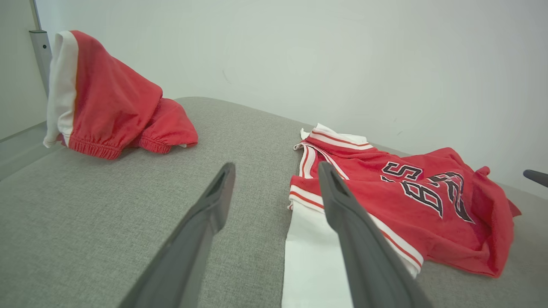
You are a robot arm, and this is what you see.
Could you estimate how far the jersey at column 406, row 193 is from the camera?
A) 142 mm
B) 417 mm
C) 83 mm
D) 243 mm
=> D) 243 mm
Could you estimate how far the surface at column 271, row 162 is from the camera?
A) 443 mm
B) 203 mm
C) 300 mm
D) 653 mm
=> C) 300 mm
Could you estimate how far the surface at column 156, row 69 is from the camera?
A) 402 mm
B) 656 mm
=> B) 656 mm
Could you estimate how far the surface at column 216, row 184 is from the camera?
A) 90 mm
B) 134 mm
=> A) 90 mm
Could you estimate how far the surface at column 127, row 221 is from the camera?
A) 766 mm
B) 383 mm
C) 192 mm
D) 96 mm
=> C) 192 mm
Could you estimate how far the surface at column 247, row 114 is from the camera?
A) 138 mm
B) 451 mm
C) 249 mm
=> B) 451 mm
